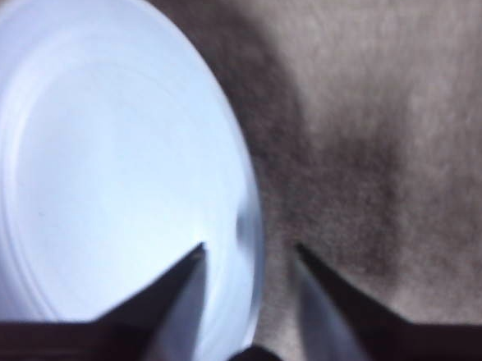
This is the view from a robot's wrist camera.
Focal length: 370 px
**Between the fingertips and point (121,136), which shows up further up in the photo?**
point (121,136)

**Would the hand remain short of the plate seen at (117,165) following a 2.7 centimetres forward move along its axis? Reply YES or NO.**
YES

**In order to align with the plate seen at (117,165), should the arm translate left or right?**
left

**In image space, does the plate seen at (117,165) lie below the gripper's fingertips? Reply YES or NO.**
NO

